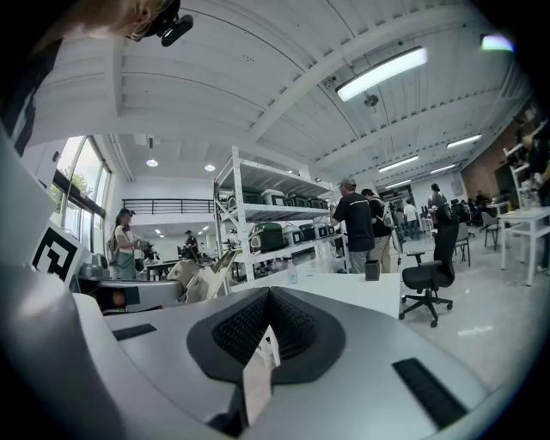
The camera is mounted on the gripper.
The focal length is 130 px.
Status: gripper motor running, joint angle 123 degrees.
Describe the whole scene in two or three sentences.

This is a wide, fisheye view of a large, bright indoor workspace with a white ceiling and long light fixtures. Several people stand around the room near white shelves holding rows of bulky items, with desks and chairs nearby. A grey surface with a dark textured part in the middle fills the foreground.

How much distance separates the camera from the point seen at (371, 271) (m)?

0.67 m, roughly.

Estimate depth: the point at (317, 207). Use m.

Somewhere near 1.81 m.

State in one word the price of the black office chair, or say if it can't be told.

Unknown

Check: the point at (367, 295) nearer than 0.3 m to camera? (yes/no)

No.

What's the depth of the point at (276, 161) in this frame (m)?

The depth is 2.09 m.

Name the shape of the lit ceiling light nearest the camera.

A long, thin bar

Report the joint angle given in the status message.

The joint angle is 123 degrees.

